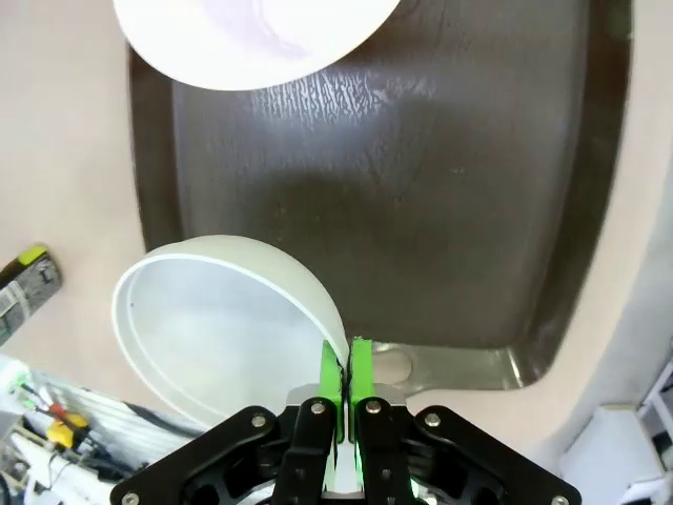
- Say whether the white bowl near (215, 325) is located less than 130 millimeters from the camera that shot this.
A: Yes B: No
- B
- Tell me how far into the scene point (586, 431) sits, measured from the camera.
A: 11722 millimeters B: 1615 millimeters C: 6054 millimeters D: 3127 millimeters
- B
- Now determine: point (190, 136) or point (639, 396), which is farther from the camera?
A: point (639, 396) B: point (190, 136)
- A
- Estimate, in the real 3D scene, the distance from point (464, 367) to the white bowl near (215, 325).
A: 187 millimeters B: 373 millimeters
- A
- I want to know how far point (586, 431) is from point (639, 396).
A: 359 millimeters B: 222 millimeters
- A
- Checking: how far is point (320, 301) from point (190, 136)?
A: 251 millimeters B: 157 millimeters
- B
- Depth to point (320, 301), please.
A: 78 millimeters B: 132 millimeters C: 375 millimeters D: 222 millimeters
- B
